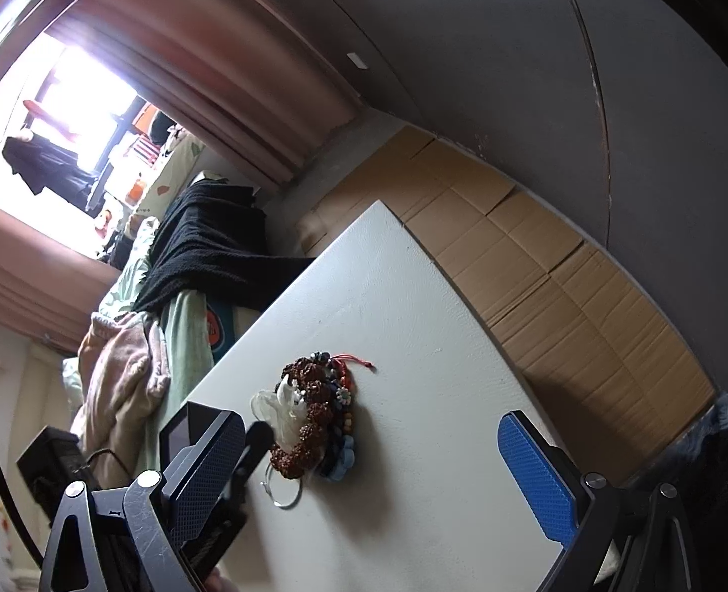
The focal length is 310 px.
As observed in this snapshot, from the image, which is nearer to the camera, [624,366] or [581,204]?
[624,366]

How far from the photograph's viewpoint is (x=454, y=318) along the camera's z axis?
0.669ft

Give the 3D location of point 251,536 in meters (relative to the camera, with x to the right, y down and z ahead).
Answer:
(-0.116, 0.237, 0.225)

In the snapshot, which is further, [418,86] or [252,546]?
[418,86]

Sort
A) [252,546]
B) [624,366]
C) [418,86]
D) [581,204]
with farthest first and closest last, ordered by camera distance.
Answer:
[418,86] → [581,204] → [624,366] → [252,546]

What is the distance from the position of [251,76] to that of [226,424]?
1537 millimetres

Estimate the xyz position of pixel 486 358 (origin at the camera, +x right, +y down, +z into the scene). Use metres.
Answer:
(0.075, 0.037, 0.177)

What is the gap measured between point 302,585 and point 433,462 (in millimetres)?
168

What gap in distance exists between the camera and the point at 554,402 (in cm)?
47.7

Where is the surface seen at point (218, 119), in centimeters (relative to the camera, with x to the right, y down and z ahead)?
(-66.4, -82.9, 114.3)

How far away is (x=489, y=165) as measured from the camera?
0.82m

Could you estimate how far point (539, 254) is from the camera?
24.55 inches

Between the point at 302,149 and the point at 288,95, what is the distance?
30.8 centimetres

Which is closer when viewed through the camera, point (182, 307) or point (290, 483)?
point (290, 483)

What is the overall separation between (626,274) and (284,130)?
1491mm

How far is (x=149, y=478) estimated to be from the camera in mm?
58

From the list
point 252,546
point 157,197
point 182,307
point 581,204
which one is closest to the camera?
point 252,546

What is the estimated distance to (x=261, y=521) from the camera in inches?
8.98

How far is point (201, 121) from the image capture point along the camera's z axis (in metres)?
1.13

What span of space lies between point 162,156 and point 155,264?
0.91 metres

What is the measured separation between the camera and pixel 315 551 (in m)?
0.18

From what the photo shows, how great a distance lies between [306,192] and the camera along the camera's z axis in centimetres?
141.9

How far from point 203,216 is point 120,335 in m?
0.55
